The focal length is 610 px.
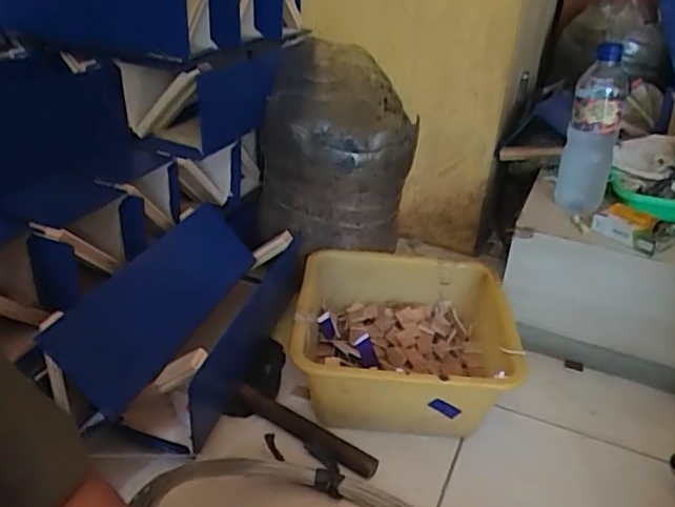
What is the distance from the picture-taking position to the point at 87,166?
781 mm

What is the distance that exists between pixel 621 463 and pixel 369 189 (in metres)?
0.472

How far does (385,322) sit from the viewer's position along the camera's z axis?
842 millimetres

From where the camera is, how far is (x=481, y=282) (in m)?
0.875

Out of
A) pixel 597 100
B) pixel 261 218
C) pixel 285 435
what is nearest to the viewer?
pixel 285 435

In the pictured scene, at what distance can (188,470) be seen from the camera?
0.605 metres

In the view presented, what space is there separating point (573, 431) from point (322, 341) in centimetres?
34.4

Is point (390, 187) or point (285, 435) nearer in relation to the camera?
point (285, 435)

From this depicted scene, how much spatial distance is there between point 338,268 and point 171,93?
0.333 metres

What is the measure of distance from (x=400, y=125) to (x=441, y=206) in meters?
0.283

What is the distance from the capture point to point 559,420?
79.1 cm

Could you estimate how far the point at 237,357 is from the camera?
0.781 metres

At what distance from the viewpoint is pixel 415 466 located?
0.740 metres

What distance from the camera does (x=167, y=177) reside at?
84.1 centimetres

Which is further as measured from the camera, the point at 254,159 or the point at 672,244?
the point at 254,159

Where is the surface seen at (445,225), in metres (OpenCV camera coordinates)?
(0.206, -0.053, 1.162)

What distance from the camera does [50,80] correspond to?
32.60 inches

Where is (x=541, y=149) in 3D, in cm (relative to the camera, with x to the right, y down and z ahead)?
(34.2, -17.3, 101.7)

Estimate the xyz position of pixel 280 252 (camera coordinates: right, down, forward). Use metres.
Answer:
(-0.083, -0.001, 0.885)

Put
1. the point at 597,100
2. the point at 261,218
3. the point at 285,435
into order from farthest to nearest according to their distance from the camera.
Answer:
1. the point at 261,218
2. the point at 597,100
3. the point at 285,435

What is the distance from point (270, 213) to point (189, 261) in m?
0.191

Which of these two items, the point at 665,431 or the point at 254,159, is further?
the point at 254,159

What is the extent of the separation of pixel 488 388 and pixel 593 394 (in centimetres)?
25.2
